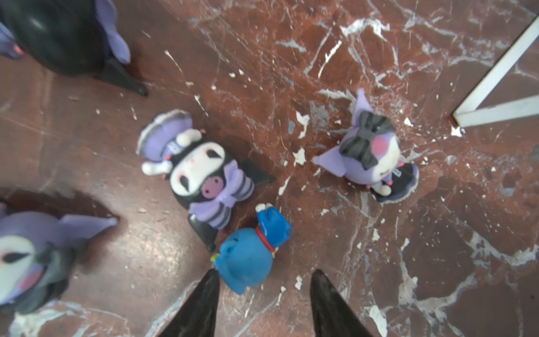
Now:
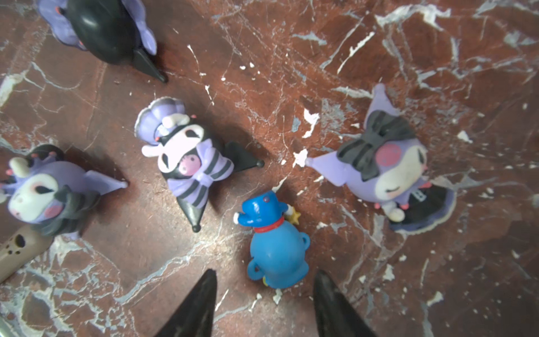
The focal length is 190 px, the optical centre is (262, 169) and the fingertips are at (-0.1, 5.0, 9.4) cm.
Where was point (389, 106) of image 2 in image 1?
[368, 105]
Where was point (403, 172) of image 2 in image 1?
[390, 158]
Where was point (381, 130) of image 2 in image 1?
[373, 128]
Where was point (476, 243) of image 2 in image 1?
[423, 197]
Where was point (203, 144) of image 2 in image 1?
[230, 166]
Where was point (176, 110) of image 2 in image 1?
[186, 126]
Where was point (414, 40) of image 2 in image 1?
[369, 48]
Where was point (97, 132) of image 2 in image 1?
[56, 164]
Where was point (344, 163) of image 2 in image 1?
[347, 158]
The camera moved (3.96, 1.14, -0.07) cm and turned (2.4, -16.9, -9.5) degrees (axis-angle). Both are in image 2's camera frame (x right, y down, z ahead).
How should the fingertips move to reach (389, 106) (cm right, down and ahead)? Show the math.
Match in image 1: (368, 105)
Lens distortion: small
With the camera's turn undone = (368, 105) rotated by (-2.4, 16.9, 9.5) degrees = (469, 126)
Disparity in x = 469 − 389 = 80 px
Pixels from centre = 469 − 262 = 207 px
Depth = (focal length × move right − pixels from centre × move ahead) ÷ disparity = (190 × 3.96 − 207 × (-0.07)) ÷ 80 = (752.4 − (-14.49)) ÷ 80 = 766.89 ÷ 80 = 9.6 cm
Right of the camera ≈ 6.4 cm
Down from the camera ≈ -3.0 cm
From the fingertips = (right, down, depth) − fingertips = (6.4, -3.0, 9.6) − (-0.1, 5.0, 9.4) = (6.5, -8.0, 0.2) cm
If I closed now, would that point be between the fingertips? no
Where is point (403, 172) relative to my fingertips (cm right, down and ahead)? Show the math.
Match in image 1: (390, 158)
Lens distortion: small
With the camera's turn undone = (390, 158) rotated by (-2.4, 16.9, 9.5) degrees = (495, 197)
Disparity in x = 495 − 403 = 92 px
Pixels from centre = 495 − 262 = 233 px
Depth = (focal length × move right − pixels from centre × move ahead) ÷ disparity = (190 × 3.96 − 233 × (-0.07)) ÷ 92 = (752.4 − (-16.31)) ÷ 92 = 768.71 ÷ 92 = 8.4 cm
Right of the camera = (x − centre x) × depth ÷ focal length = (403 − 262) × 8.4 ÷ 190 = 6.2 cm
Down from the camera = (y − centre y) × depth ÷ focal length = (172 − 169) × 8.4 ÷ 190 = 0.1 cm
From the fingertips = (right, down, depth) − fingertips = (6.2, 0.1, 8.4) − (-0.1, 5.0, 9.4) = (6.3, -4.9, -1.0) cm
If I closed now, would that point be between the fingertips? no
